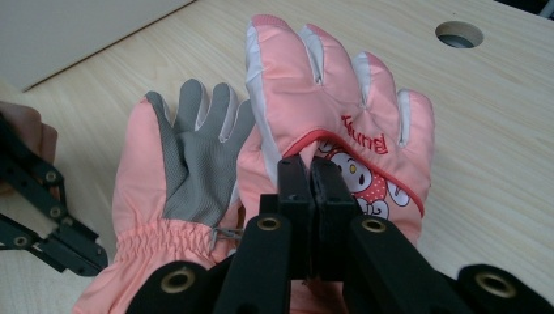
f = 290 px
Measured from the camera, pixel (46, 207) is seventeen centimetres away.
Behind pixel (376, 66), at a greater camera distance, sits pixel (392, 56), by fifteen centimetres.
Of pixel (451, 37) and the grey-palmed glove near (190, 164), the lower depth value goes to the grey-palmed glove near (190, 164).
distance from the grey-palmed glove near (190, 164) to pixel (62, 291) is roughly thirteen centimetres
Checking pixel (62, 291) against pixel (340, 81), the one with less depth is pixel (340, 81).
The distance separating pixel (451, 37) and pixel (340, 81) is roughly twenty-nine centimetres.
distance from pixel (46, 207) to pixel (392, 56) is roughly thirty-three centimetres
